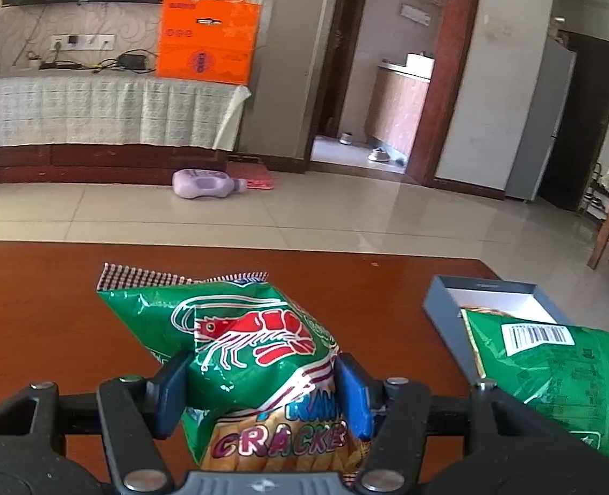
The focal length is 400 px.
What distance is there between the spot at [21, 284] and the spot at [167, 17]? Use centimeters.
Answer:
151.2 centimeters
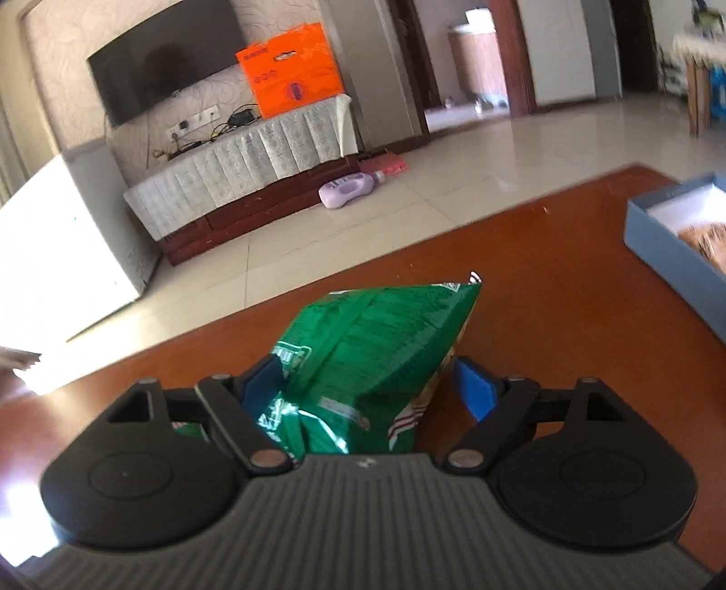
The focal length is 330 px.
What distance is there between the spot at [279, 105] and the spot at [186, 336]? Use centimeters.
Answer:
146.4 centimeters
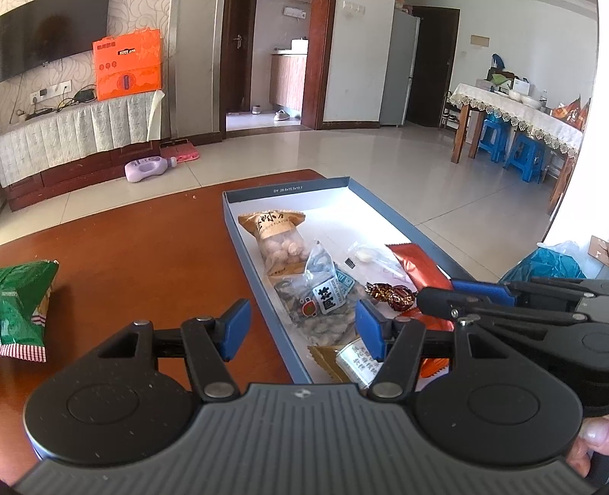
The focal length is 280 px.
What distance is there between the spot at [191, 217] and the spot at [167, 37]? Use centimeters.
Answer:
194.4 centimeters
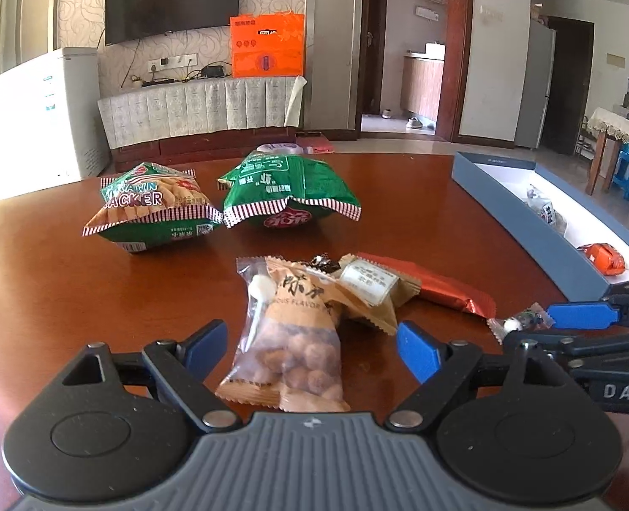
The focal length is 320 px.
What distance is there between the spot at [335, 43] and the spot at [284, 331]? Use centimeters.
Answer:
231.6 centimeters
